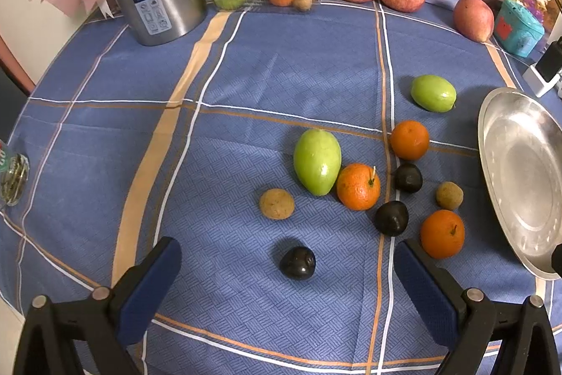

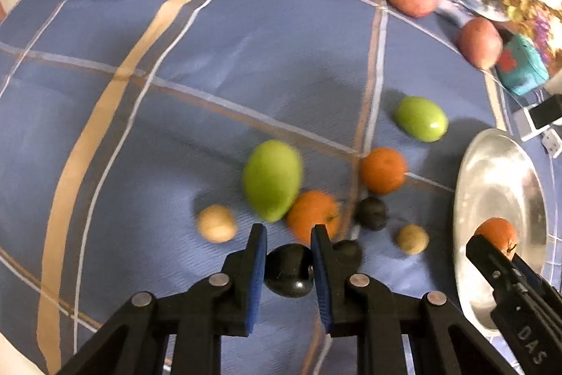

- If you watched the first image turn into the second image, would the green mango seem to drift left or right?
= left
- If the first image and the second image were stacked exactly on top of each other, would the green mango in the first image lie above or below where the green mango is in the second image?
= above
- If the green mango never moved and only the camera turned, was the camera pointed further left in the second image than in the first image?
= no
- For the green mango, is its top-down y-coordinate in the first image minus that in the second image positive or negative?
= negative
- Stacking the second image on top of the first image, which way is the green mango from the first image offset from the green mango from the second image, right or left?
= right
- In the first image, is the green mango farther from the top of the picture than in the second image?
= no
